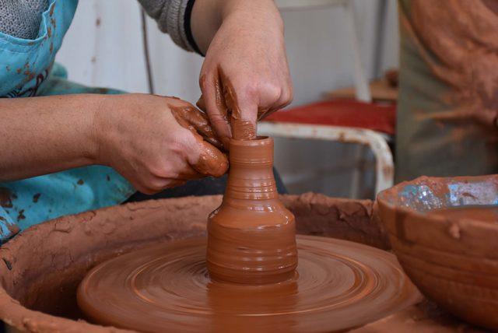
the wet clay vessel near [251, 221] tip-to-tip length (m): 0.14
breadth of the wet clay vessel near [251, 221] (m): 0.08
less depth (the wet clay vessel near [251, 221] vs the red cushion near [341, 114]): wet clay vessel
